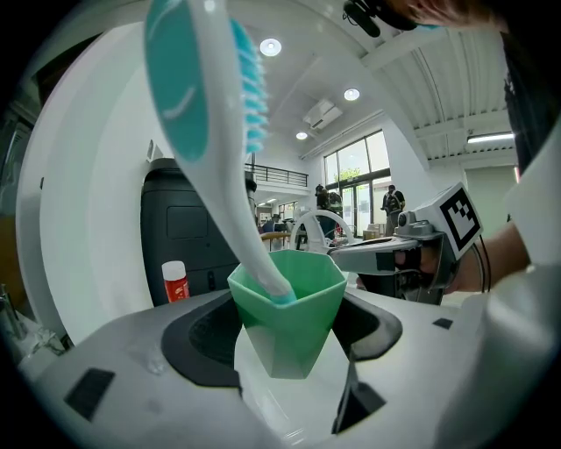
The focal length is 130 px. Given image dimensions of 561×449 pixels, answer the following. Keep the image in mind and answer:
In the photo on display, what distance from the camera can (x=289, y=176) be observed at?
6.51 m

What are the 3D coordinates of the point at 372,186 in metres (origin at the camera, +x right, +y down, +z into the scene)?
(3.443, -1.470, 4.450)

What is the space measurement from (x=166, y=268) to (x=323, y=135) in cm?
685.5

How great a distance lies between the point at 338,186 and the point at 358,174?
106.2 centimetres

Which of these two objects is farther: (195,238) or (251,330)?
(195,238)

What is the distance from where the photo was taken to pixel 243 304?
0.261 feet

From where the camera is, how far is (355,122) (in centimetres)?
392.1

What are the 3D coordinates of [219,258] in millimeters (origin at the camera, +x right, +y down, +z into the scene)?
(-270, 145, 523)

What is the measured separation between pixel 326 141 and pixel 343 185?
211.7 cm

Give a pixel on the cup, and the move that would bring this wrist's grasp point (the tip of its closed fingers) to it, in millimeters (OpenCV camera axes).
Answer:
[287, 307], offset (-6, -10, -47)

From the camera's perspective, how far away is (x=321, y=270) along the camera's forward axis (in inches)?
4.18

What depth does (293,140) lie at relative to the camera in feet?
20.09

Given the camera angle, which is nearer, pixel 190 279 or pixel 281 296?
pixel 281 296

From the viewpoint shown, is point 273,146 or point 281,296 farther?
point 273,146

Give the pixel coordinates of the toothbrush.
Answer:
(210, 131)

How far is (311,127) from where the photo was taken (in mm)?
4779

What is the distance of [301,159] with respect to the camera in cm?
670.5

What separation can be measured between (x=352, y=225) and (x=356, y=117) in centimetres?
437.7

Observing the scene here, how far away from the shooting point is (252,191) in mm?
671
